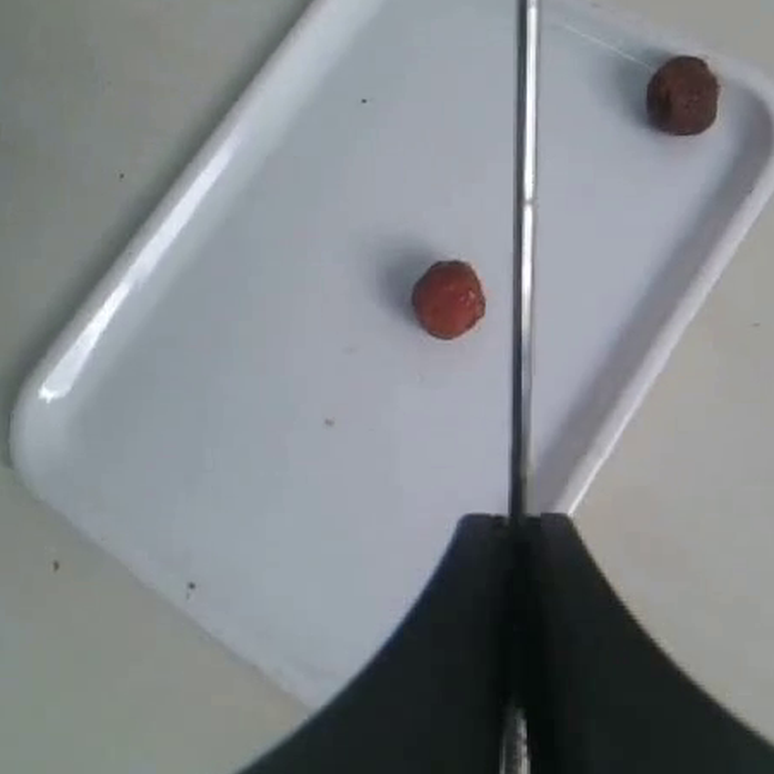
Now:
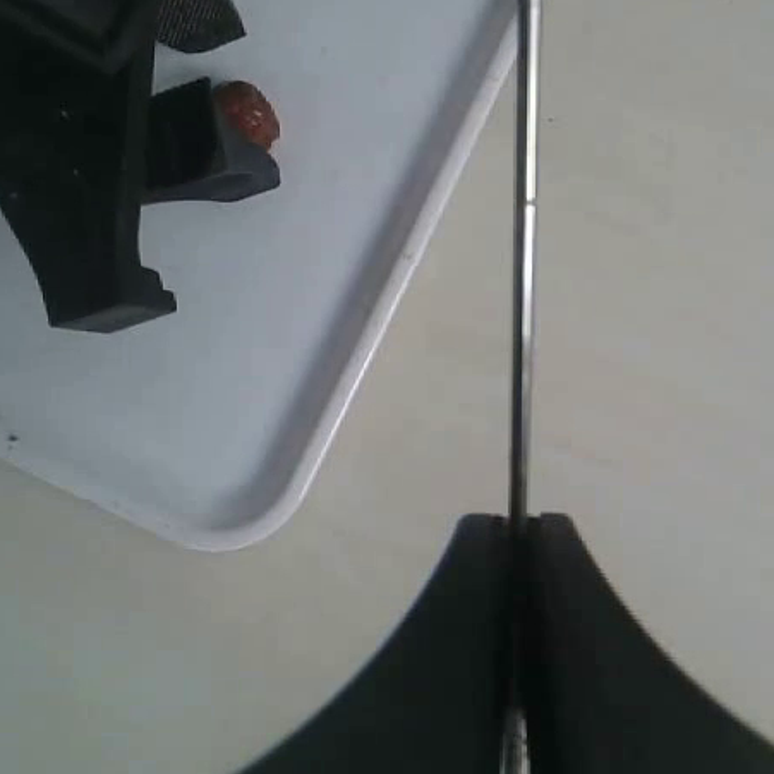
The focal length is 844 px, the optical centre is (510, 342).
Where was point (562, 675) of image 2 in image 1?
on the gripper
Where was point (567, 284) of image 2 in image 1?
[768, 497]
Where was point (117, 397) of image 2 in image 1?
[296, 556]
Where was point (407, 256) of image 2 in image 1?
[600, 447]
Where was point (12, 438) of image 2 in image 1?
[191, 586]
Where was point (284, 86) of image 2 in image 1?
[494, 265]
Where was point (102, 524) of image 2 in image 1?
[263, 689]
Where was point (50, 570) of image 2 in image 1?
[206, 731]
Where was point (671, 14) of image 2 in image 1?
out of view
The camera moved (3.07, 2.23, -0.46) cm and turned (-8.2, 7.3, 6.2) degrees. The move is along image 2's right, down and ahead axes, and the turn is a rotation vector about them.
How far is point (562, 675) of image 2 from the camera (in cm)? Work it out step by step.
Match in image 1: it moves with the camera, so can't triangulate
Estimated depth ≈ 7.8 cm
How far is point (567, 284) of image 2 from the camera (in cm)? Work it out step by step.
Match in image 1: (768, 497)
Lens distortion: small
Without the rotation = (768, 497) rotated by (8.2, -7.3, -6.2) degrees = (660, 350)
Parallax in x = 660 − 567 = 93 px
Pixels from centre = 660 − 510 = 150 px
Depth = (focal length × move right − pixels from centre × move ahead) / parallax = (844 × 3.07 − 150 × (-0.46)) / 93 = (2591.08 − (-69)) / 93 = 2660.08 / 93 = 28.6 cm
